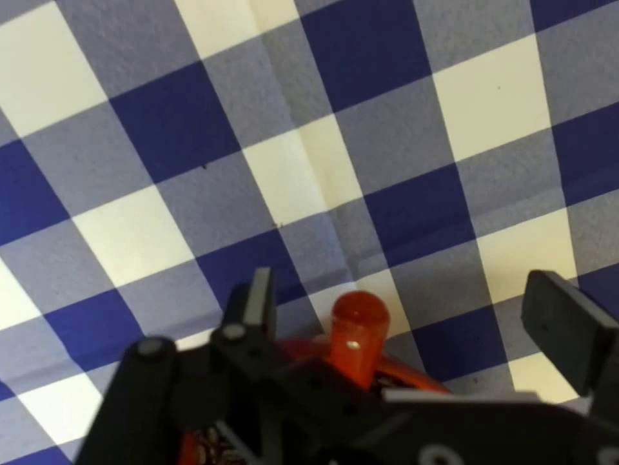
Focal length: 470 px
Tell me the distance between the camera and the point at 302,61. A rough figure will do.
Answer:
About 0.20 metres.
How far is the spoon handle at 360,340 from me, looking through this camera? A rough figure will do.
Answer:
Depth: 0.20 metres.
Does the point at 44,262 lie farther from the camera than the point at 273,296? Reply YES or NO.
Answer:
YES.
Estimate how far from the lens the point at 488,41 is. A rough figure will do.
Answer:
About 0.20 metres.
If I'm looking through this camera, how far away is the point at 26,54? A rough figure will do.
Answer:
Around 0.20 metres.
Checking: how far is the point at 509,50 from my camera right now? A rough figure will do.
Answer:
0.20 metres.
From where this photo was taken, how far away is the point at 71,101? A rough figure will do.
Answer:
Looks like 0.20 metres.
